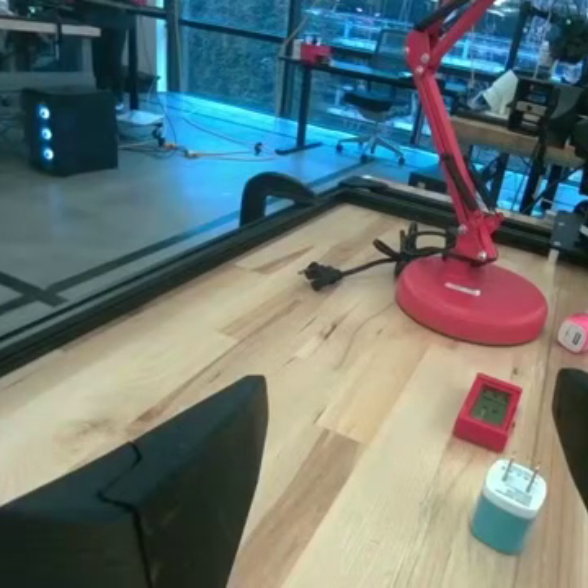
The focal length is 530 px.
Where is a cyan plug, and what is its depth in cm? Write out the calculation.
Pixel: (508, 502)
Edges: (487, 547), (524, 466)
Size in the image = sqrt((524 - 487)**2 + (547 - 466)**2) = 89 px
Actual size ~ 4.5 cm
Distance = focal length * actual size / size in the image = 530 * 4.5 / 89 = 26.8 cm
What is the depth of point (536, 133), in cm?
56.5
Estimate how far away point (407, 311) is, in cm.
50.1
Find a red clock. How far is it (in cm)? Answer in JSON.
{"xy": [487, 407], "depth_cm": 36.8}
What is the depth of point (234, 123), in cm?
459.4
